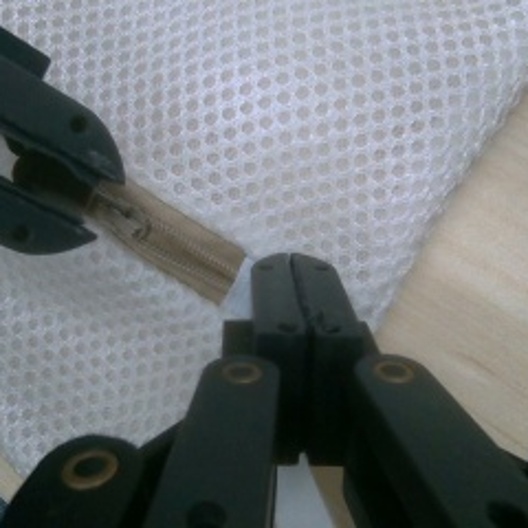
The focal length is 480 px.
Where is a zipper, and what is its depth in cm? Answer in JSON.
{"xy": [177, 245], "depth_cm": 11.2}
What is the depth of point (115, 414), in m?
0.102
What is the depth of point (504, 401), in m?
0.103
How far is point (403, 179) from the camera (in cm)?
10.7
